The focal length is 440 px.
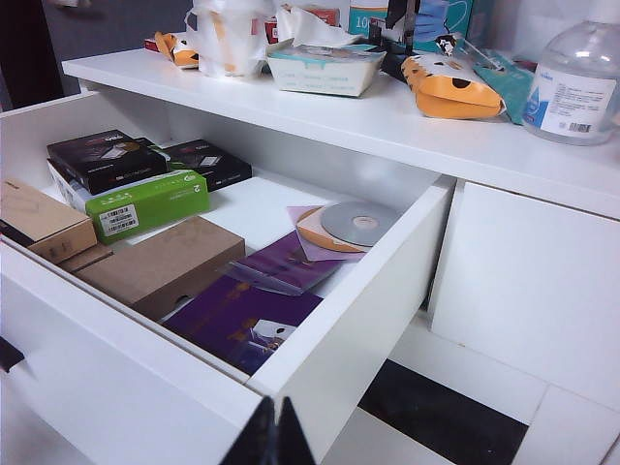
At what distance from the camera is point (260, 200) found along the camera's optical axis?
62.0 cm

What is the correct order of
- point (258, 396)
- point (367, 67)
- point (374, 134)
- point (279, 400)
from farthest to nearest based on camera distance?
point (367, 67)
point (374, 134)
point (258, 396)
point (279, 400)

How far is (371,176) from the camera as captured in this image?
0.608m

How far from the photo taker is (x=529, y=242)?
38.9cm

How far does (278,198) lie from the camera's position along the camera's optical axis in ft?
2.056

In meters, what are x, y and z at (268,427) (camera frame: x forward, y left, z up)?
(0.083, 0.009, -0.037)

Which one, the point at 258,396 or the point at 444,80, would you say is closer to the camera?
the point at 258,396

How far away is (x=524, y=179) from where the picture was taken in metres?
0.368

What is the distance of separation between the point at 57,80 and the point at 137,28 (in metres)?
0.368

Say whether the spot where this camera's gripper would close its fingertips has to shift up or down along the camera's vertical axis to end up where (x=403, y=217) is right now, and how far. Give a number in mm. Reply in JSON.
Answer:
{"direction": "up", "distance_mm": 49}

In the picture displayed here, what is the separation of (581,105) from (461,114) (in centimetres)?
11.0

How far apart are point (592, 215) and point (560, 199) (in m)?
0.027

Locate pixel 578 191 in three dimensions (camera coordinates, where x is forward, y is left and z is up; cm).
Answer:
(35.1, -20.9, 3.2)

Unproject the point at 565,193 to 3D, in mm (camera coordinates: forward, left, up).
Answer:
(356, -201, 31)

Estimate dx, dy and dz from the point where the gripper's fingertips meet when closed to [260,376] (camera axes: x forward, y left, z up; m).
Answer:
(0.140, 0.021, -0.040)

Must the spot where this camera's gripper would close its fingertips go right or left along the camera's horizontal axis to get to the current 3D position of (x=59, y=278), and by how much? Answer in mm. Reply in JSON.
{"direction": "left", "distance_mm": 146}

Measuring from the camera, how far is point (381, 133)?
1.430ft

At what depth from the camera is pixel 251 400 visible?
200 mm

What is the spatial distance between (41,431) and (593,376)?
58.7cm

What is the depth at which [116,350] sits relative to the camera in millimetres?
228

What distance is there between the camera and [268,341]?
36.2 cm

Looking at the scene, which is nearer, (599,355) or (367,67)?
(599,355)

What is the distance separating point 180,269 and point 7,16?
1358mm

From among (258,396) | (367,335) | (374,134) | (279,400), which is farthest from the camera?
(374,134)

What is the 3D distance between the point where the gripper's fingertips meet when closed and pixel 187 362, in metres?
0.136

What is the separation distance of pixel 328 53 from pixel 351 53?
0.030 m

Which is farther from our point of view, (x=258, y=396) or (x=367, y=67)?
(x=367, y=67)
